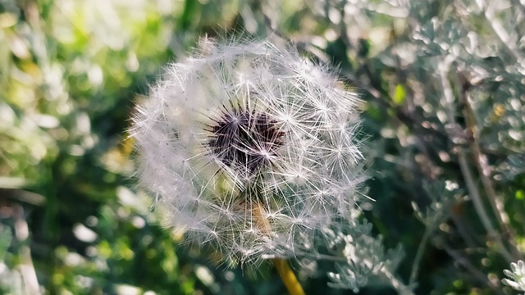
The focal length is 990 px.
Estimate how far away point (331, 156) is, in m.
0.18
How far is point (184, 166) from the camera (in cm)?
18.4
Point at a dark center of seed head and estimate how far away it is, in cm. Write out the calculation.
Pixel: (245, 140)
Edge pixels: (208, 129), (278, 147)
Size in pixels = √((278 - 208)² + (147 - 129)²) = 72 px
Real size ≈ 1.3 cm
Distance from the camera = focal length × real size / size in pixels = 990 × 1.3 / 72 = 17.9 cm
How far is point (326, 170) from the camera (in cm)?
18.2
